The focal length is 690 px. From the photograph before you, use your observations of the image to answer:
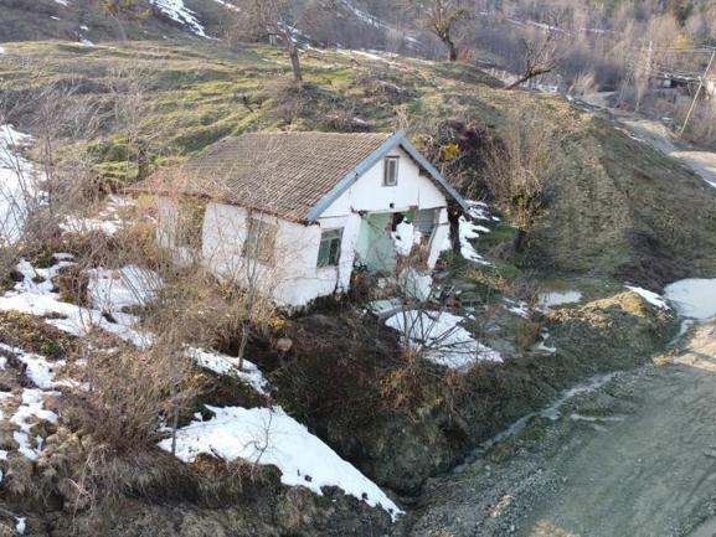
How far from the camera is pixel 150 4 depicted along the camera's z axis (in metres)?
67.0

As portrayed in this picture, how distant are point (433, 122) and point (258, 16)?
45.8 feet

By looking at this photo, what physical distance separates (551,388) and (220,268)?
9.54 m

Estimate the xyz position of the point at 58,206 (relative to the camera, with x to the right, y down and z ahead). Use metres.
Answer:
(-6.71, -1.39, 15.02)

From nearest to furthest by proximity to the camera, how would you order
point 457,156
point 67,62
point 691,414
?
point 691,414, point 457,156, point 67,62

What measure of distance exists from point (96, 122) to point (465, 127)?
20965 millimetres

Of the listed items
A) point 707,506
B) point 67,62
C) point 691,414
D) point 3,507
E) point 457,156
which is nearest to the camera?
point 3,507

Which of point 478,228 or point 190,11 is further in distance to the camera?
point 190,11

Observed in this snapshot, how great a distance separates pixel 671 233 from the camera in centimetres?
3398

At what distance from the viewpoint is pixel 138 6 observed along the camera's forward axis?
64249 mm

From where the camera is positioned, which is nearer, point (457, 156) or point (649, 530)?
point (649, 530)

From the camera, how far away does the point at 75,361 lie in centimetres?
1280

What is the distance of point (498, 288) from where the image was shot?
25013mm

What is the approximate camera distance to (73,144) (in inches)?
716

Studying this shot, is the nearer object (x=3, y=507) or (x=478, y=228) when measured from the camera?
(x=3, y=507)

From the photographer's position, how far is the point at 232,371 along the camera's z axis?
47.7 feet

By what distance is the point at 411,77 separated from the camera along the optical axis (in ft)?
157

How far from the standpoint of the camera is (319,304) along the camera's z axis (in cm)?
1806

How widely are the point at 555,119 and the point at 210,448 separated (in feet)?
118

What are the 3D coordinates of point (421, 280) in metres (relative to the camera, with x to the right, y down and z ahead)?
(1.89, 0.37, 20.80)

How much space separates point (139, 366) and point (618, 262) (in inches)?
926

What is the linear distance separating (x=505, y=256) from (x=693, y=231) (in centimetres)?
1176

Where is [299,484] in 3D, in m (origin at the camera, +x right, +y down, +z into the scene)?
(-1.08, 3.97, 12.56)
